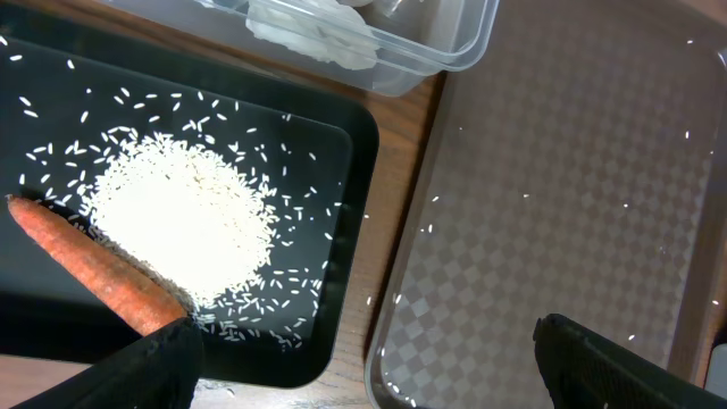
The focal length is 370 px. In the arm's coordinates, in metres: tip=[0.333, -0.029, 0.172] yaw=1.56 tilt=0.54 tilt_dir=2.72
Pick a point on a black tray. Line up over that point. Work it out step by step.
Black tray: at (59, 325)
Going straight down, the gripper lands at: (307, 258)
Gap right in the picture ≈ -0.157 m
Gap up in the picture ≈ -0.042 m
Picture right, in the arm's axes = (cos(yaw), sin(yaw)) = (cos(1.56), sin(1.56)) = (0.011, 1.000)
Picture up, in the arm's axes = (-sin(yaw), cos(yaw)) = (-1.000, 0.011)
Move = gap right · picture right + gap up · picture up = -0.157 · (0.011, 1.000) + (-0.042) · (-1.000, 0.011) = (0.040, -0.157) m
Goal = tip + move = (0.333, -0.029) + (0.040, -0.157) = (0.373, -0.186) m
Distance to move = √(0.040² + (-0.157)²) = 0.162 m
Lined up already (within 0.02 m)? 0.162 ≥ 0.02, so no
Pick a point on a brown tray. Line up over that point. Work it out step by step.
Brown tray: at (574, 169)
Going straight down, the gripper lands at: (307, 258)
Gap right in the picture ≈ 0.227 m
Gap up in the picture ≈ 0.074 m
Picture right, in the arm's axes = (cos(yaw), sin(yaw)) = (cos(1.56), sin(1.56)) = (0.011, 1.000)
Picture up, in the arm's axes = (-sin(yaw), cos(yaw)) = (-1.000, 0.011)
Move = gap right · picture right + gap up · picture up = 0.227 · (0.011, 1.000) + 0.074 · (-1.000, 0.011) = (-0.072, 0.228) m
Goal = tip + move = (0.333, -0.029) + (-0.072, 0.228) = (0.261, 0.199) m
Distance to move = √((-0.072)² + 0.228²) = 0.239 m
Lined up already (within 0.02 m)? 0.239 ≥ 0.02, so no
